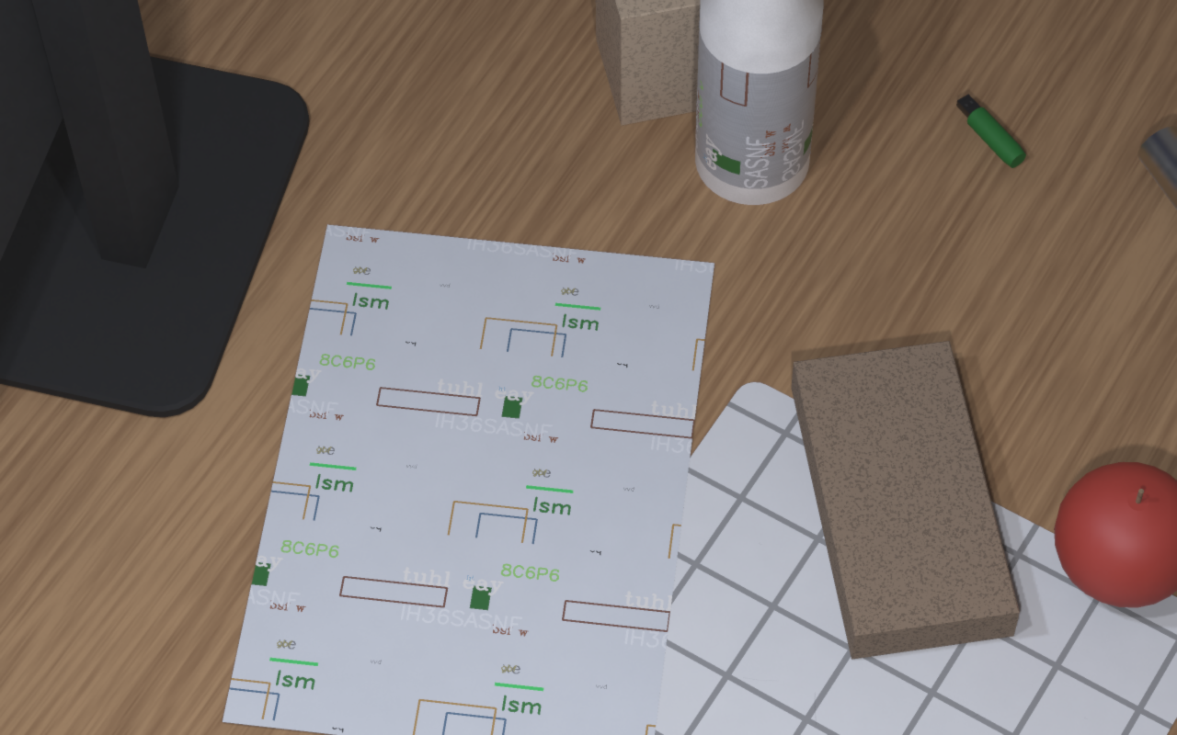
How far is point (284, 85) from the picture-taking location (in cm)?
164.3

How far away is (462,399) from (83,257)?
221 mm

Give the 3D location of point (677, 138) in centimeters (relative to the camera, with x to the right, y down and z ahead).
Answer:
(4.9, -12.6, 163.4)

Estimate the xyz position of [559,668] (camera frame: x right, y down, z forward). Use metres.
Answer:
(-0.014, 0.148, 1.461)

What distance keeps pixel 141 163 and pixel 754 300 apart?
0.330 meters

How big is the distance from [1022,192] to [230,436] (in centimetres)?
44.8

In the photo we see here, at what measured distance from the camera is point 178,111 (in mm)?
1635

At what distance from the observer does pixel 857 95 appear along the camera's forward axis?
64.88 inches

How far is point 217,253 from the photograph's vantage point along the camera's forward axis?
158.4cm

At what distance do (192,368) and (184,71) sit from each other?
196 mm

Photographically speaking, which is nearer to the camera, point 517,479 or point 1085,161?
point 517,479

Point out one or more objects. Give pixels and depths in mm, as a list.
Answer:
- plug [991,131]: 1619 mm

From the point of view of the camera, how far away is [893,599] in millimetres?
1449

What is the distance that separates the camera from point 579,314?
1.571m

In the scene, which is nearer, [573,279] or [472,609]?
[472,609]

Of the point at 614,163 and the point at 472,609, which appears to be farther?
the point at 614,163

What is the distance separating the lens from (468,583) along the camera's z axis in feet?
4.876

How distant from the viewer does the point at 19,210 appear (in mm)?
1447
